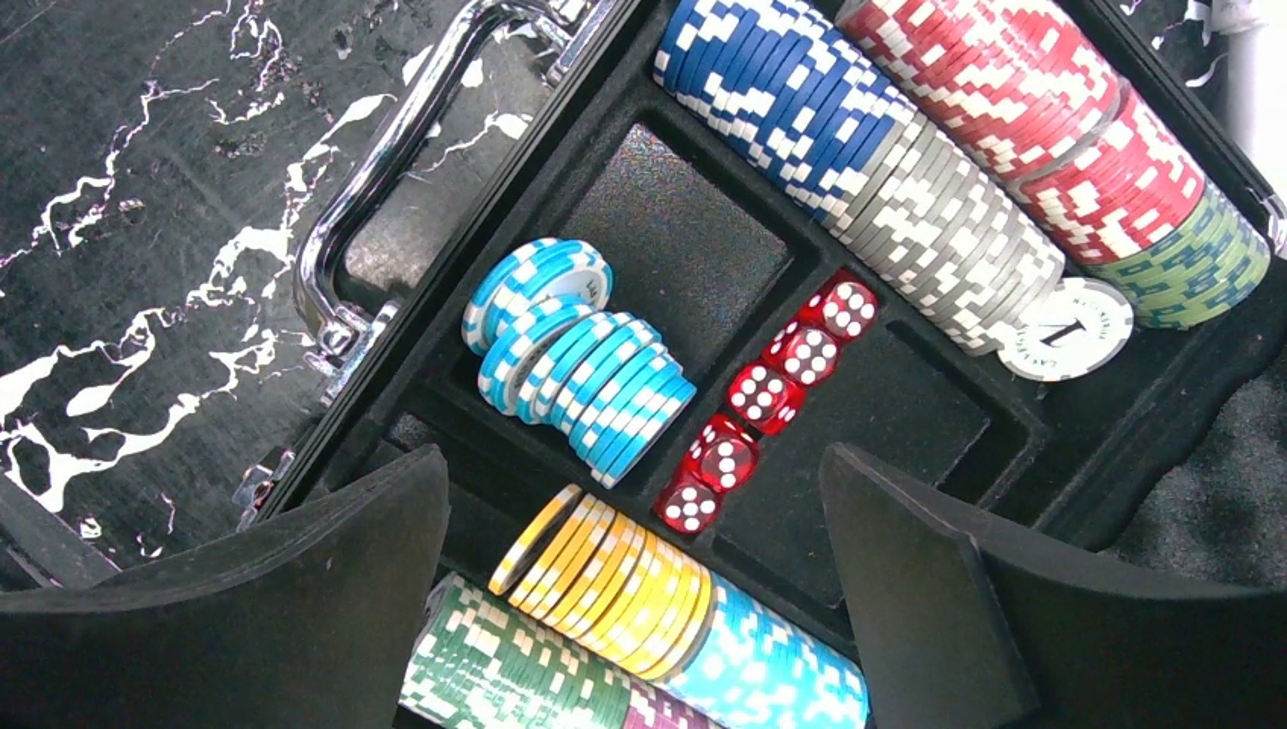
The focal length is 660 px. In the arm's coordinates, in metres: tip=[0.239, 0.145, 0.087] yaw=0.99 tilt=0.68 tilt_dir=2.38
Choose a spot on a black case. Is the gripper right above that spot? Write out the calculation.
Black case: pixel (618, 175)
Where the gripper would land: (620, 421)
Gap right in the image ~ 0.004 m
Gap up in the image ~ 0.067 m
Image right, in the arm's axes = (cos(yaw), sin(yaw)) = (cos(0.99), sin(0.99)) = (0.549, 0.836)
Image up, in the arm's axes = (-sin(yaw), cos(yaw)) = (-0.836, 0.549)
Move = gap right * image right + gap up * image up = 0.004 * (0.549, 0.836) + 0.067 * (-0.836, 0.549) = (-0.054, 0.040) m
Goal = tip + move = (0.239, 0.145) + (-0.054, 0.040) = (0.185, 0.185) m
Distance to move = sqrt((-0.054)**2 + 0.040**2) = 0.067 m
Lined up (within 0.02 m)? 0.067 >= 0.02, so no
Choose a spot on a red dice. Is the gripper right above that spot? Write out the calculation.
Red dice: pixel (765, 398)
Where the gripper would land: (620, 421)
Gap right in the image ~ 0.045 m
Gap up in the image ~ 0.001 m
Image right, in the arm's axes = (cos(yaw), sin(yaw)) = (cos(0.99), sin(0.99)) = (0.549, 0.836)
Image up, in the arm's axes = (-sin(yaw), cos(yaw)) = (-0.836, 0.549)
Move = gap right * image right + gap up * image up = 0.045 * (0.549, 0.836) + 0.001 * (-0.836, 0.549) = (0.024, 0.038) m
Goal = tip + move = (0.239, 0.145) + (0.024, 0.038) = (0.263, 0.183) m
Distance to move = sqrt(0.024**2 + 0.038**2) = 0.045 m
Lined up (within 0.02 m)? 0.045 >= 0.02, so no
